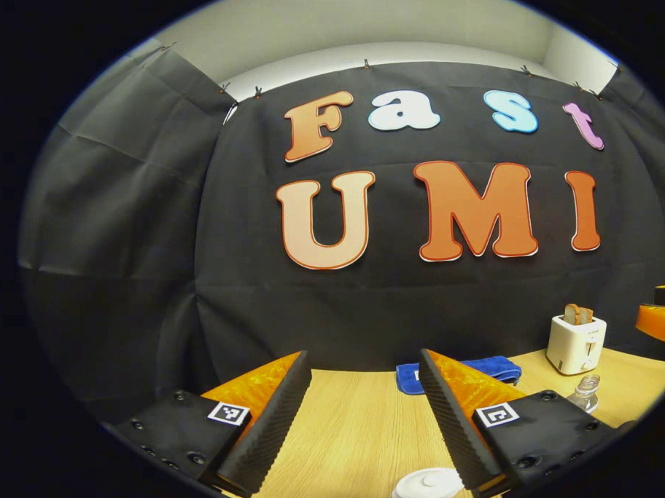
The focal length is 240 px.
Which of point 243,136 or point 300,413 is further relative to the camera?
point 243,136

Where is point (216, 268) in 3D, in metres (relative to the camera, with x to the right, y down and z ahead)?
(-0.385, 0.068, 0.703)

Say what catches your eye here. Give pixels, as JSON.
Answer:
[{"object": "white lid", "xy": [428, 487]}]

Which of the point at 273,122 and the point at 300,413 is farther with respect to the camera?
the point at 273,122

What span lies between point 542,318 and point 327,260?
688 millimetres

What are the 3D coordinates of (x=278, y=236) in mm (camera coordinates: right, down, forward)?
(-167, -44, 701)

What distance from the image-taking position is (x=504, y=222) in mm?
500

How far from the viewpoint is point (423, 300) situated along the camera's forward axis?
22.86 inches

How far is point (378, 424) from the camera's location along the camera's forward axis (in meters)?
0.349

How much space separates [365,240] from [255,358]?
579 millimetres

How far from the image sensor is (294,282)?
679mm

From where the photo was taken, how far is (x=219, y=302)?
68.8 cm

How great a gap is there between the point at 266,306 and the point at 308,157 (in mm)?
548

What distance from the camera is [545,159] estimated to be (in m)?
0.452

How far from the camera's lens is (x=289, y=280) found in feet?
2.236

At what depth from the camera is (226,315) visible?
687 millimetres

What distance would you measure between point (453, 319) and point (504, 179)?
482 mm

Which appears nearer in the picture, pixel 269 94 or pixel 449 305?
pixel 449 305
